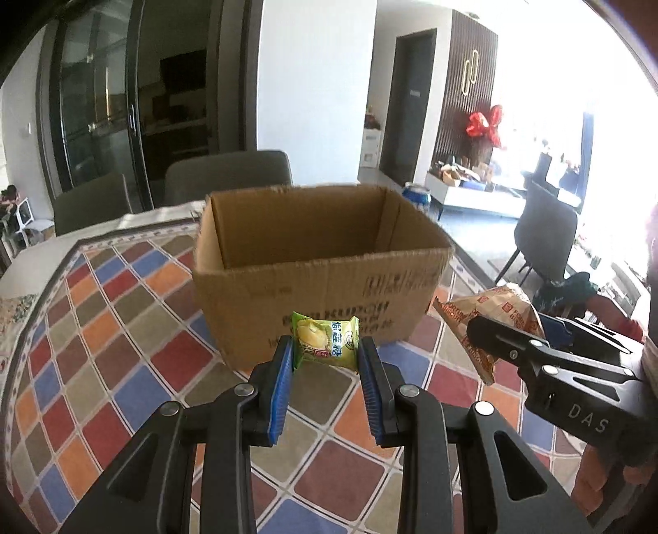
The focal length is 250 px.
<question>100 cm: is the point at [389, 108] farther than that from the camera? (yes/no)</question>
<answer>yes</answer>
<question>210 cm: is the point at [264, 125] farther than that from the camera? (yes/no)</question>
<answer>no</answer>
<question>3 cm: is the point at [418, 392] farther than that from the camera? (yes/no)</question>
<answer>yes</answer>
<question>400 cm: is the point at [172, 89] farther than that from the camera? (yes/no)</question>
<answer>no</answer>
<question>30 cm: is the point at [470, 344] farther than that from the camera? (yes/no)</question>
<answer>no</answer>
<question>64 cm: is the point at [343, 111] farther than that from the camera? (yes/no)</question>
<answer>yes</answer>
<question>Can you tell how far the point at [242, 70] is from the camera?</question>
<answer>roughly 90.9 cm</answer>
